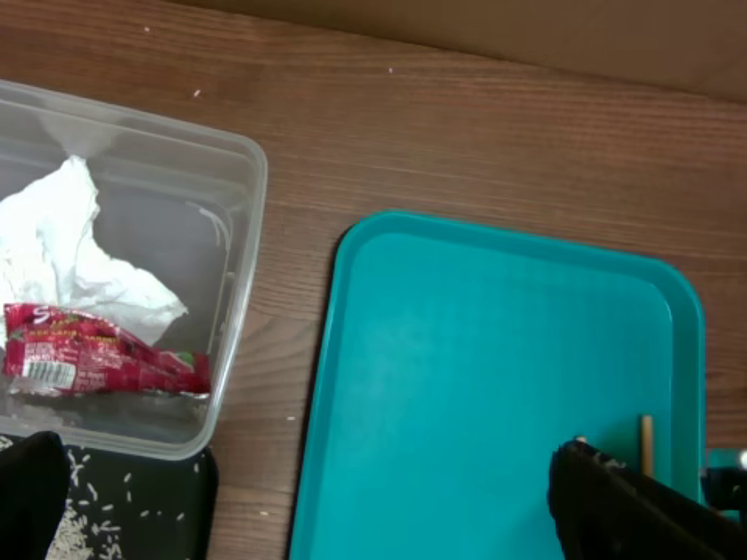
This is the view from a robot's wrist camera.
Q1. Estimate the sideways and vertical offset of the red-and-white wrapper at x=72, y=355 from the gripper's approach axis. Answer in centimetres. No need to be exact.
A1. 15 cm left and 11 cm down.

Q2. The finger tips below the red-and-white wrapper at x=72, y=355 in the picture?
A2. Yes.

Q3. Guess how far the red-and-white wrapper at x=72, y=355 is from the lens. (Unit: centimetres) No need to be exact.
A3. Roughly 33 cm.

